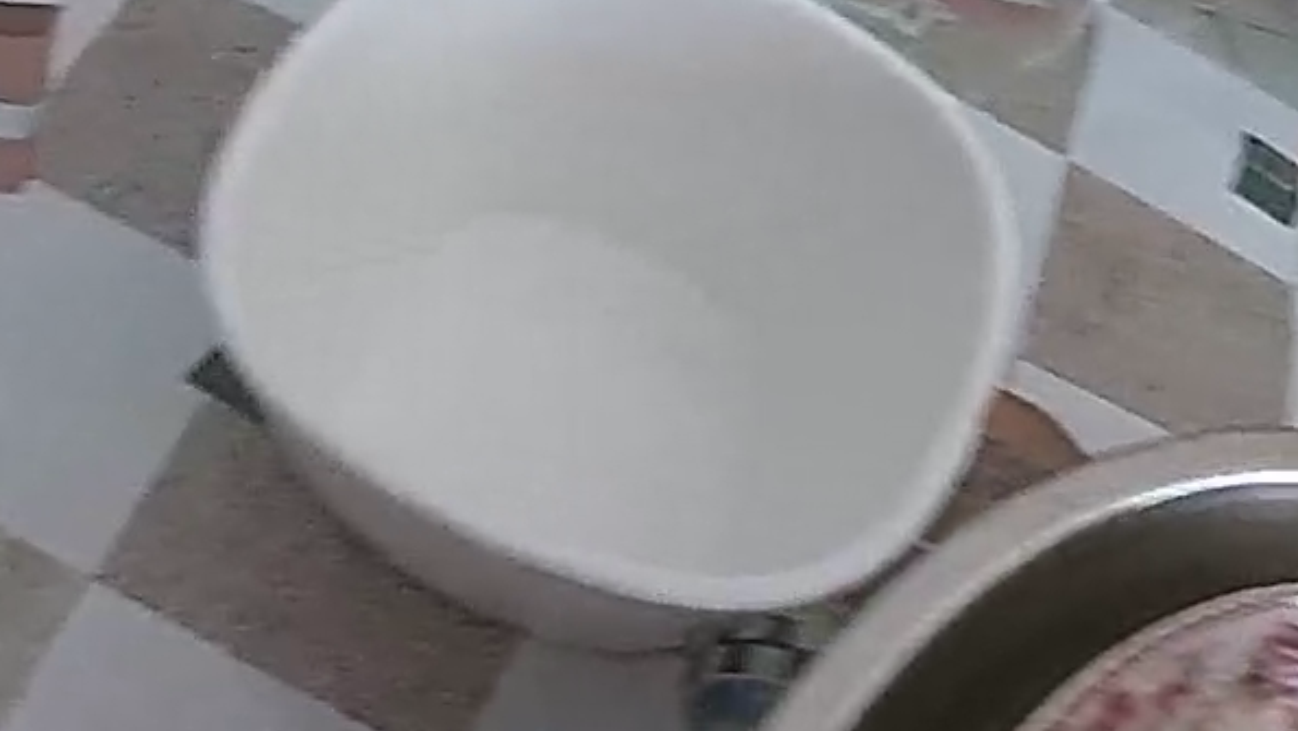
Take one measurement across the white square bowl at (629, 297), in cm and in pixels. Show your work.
True span ≈ 11.0 cm
Edges: (244, 105), (962, 464)
Apparent span = √((962 − 244)² + (464 − 105)²) = 803 px
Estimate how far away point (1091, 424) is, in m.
0.265
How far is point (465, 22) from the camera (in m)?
0.206
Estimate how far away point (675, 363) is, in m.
0.246
